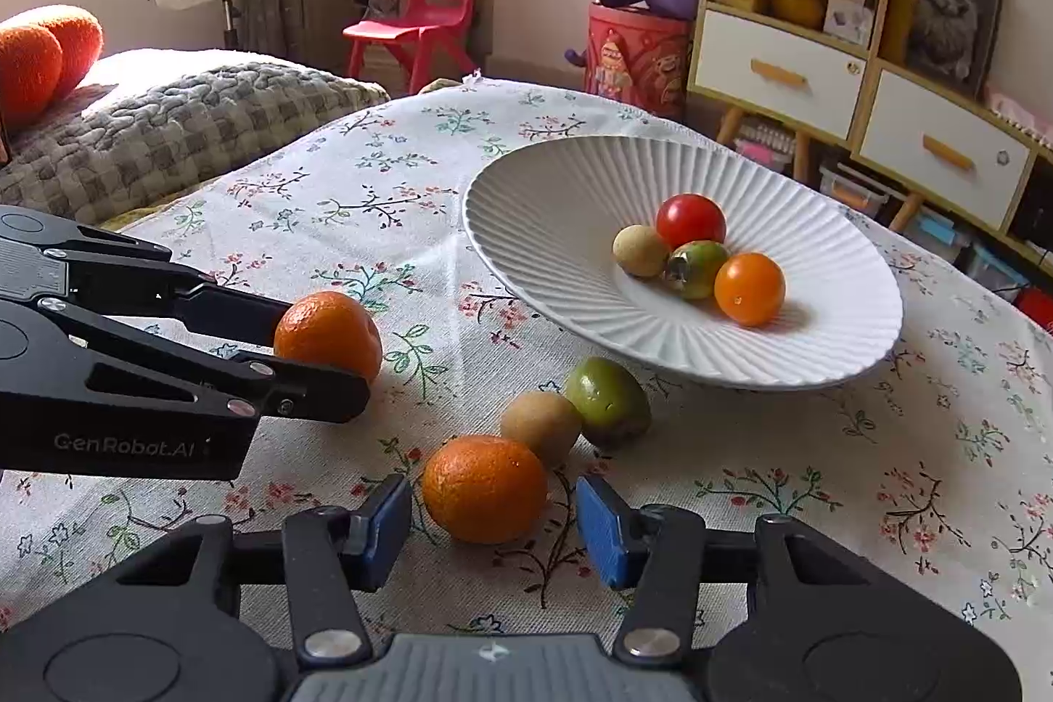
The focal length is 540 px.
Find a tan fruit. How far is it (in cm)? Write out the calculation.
Pixel: (541, 426)
Edges: (512, 401), (573, 446)
Size in pixels = √((573 − 512)² + (446 − 401)²) = 76 px
Actual size ≈ 2.5 cm
Depth = focal length × actual size ÷ size in pixels = 540 × 2.5 ÷ 76 = 17.8 cm
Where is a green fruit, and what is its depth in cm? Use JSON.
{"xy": [607, 402], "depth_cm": 17.5}
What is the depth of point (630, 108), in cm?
42.1
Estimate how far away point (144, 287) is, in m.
0.157
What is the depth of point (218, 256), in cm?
26.7
